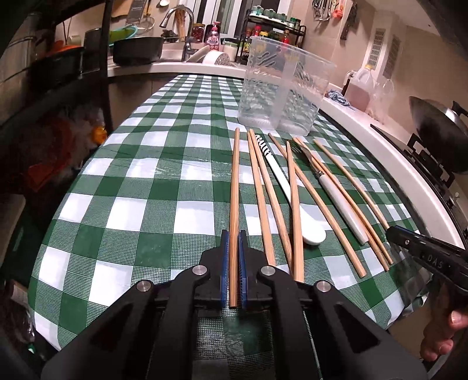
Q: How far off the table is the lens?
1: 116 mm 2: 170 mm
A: 1
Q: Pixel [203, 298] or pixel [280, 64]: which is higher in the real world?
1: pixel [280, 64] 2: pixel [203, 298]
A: 1
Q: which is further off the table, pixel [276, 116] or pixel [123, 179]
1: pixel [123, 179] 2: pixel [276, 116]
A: 2
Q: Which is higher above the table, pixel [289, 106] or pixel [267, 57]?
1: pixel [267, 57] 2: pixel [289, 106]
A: 1
